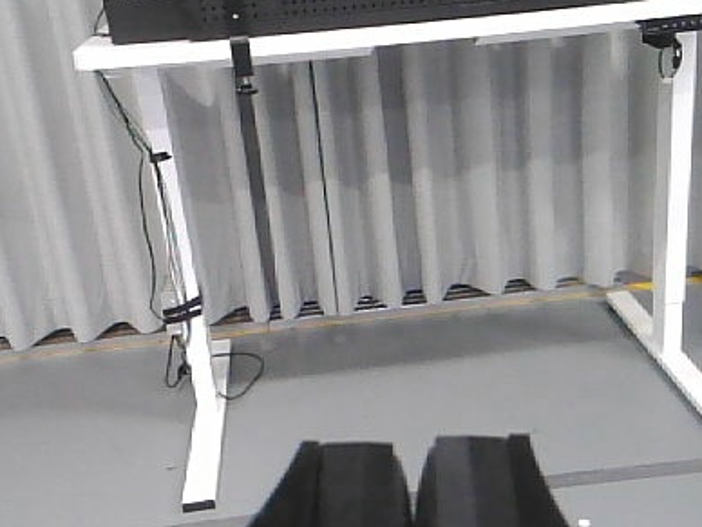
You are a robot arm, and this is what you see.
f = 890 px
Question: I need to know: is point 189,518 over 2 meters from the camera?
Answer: No.

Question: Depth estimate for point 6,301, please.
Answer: 2.30 meters.

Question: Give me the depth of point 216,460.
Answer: 1.81 meters.

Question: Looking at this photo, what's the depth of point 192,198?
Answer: 2.27 meters.

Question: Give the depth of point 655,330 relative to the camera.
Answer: 2.02 meters.

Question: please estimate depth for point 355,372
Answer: 2.13 meters.

